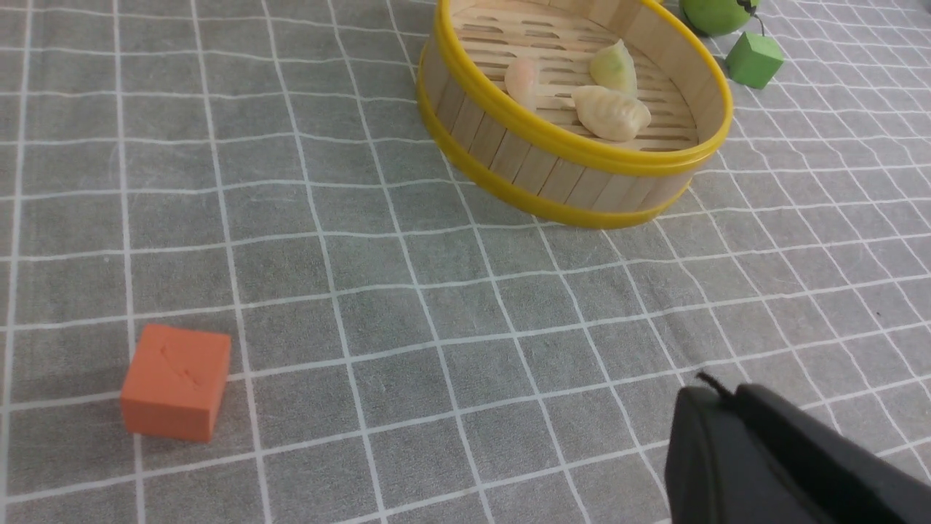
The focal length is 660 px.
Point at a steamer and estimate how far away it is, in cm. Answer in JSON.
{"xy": [566, 156], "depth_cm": 40.5}
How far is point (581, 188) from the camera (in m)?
0.424
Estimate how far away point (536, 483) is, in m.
0.333
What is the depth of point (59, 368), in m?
0.297
